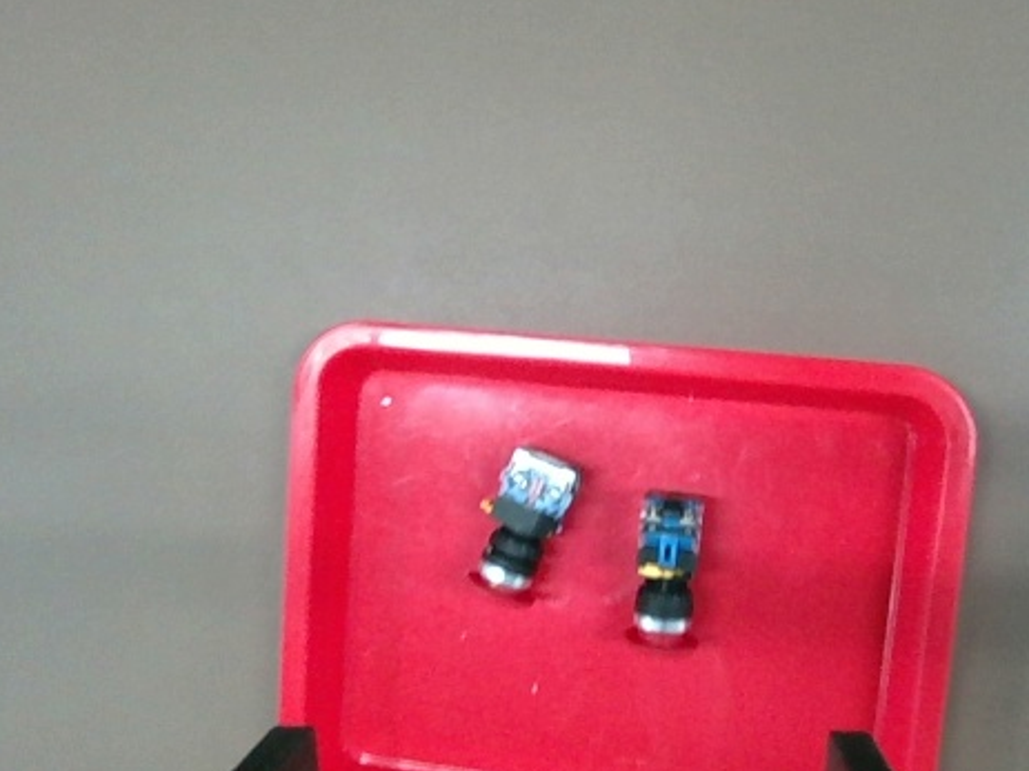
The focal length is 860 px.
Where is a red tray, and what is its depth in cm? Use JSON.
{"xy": [483, 718], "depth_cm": 46.4}
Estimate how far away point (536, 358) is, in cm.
41.7
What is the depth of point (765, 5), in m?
0.42
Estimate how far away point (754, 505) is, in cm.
44.0
